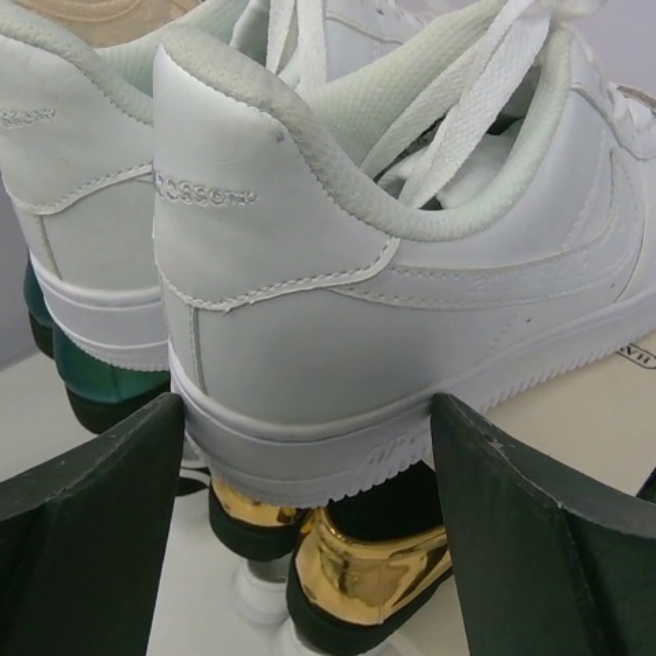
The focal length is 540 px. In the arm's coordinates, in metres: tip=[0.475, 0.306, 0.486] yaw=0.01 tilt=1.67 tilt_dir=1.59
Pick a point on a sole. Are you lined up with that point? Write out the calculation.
Sole: pixel (332, 461)
Where the gripper would land, going straight down: (309, 405)
Offset right in the picture ≈ 0.006 m
Offset up in the picture ≈ -0.017 m
Picture right, in the arm's axes = (cos(yaw), sin(yaw)) = (cos(0.01), sin(0.01)) = (1.000, 0.010)
Picture up, in the arm's axes = (-sin(yaw), cos(yaw)) = (-0.010, 1.000)
Move = offset right × picture right + offset up × picture up = 0.006 × (1.000, 0.010) + (-0.017) × (-0.010, 1.000) = (0.006, -0.017) m
New position = tip + move = (0.475, 0.306) + (0.006, -0.017) = (0.481, 0.289) m
Distance to move = √(0.006² + (-0.017)²) = 0.018 m
Lined up (within 0.02 m)? 0.018 < 0.02, so yes
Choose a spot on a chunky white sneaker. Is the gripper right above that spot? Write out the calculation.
Chunky white sneaker: pixel (332, 299)
Where the gripper would land, going straight down: (309, 405)
Offset right in the picture ≈ 0.002 m
Offset up in the picture ≈ -0.011 m (as if seen from straight overhead; perspective puts the point's pixel above the landing spot)
Picture right, in the arm's axes = (cos(yaw), sin(yaw)) = (cos(0.01), sin(0.01)) = (1.000, 0.010)
Picture up, in the arm's axes = (-sin(yaw), cos(yaw)) = (-0.010, 1.000)
Move = offset right × picture right + offset up × picture up = 0.002 × (1.000, 0.010) + (-0.011) × (-0.010, 1.000) = (0.002, -0.011) m
New position = tip + move = (0.475, 0.306) + (0.002, -0.011) = (0.477, 0.295) m
Distance to move = √(0.002² + (-0.011)²) = 0.011 m
Lined up (within 0.02 m)? 0.011 < 0.02, so yes
